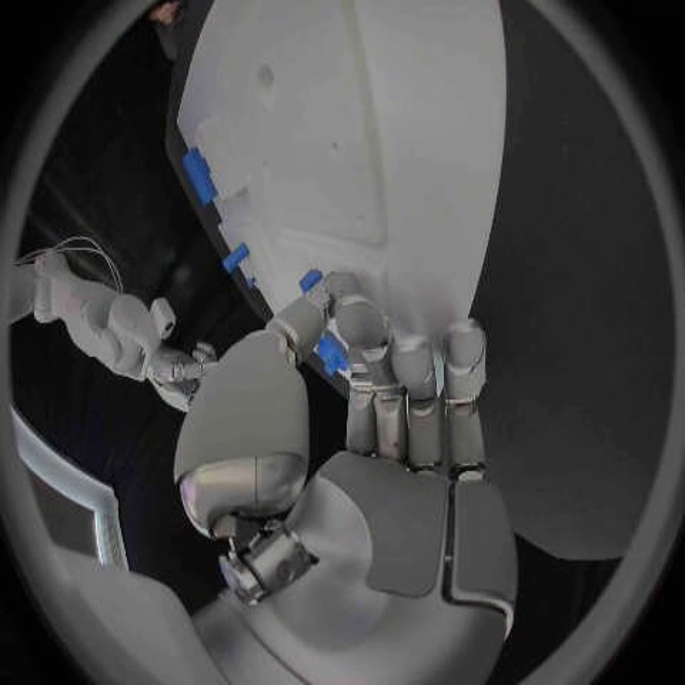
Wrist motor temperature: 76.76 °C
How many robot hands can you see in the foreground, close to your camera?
There is one robot hand in the foreground.
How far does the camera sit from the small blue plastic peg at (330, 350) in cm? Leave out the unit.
23.8
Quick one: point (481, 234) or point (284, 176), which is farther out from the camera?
point (284, 176)
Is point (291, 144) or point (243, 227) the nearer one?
point (291, 144)
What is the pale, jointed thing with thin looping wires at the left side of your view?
Another robot arm
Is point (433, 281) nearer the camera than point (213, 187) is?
Yes
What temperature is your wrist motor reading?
My wrist motor is reading 76.76 °C.
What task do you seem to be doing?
I seem to be gripping or handling a large pale panel with small blue parts along its edge.
